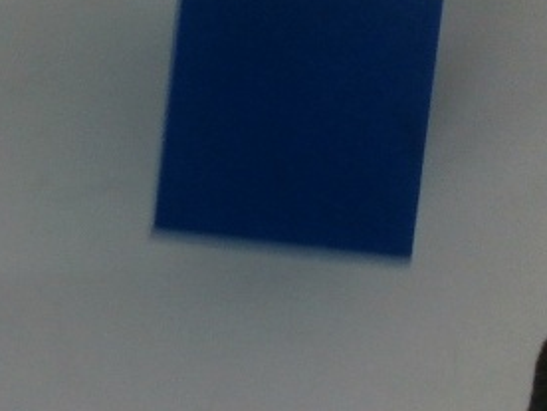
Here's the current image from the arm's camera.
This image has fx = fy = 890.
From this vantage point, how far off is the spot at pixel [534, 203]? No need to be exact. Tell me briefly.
Depth: 0.22 meters.
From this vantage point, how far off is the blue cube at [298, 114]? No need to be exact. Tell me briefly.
Depth: 0.17 meters.
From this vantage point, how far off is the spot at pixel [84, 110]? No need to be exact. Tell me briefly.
Depth: 0.21 meters.
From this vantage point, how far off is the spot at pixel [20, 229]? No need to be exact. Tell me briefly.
Depth: 0.22 meters.
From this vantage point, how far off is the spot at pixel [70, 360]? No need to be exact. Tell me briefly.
Depth: 0.22 meters.
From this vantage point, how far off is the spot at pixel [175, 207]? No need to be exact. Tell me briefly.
Depth: 0.17 meters.
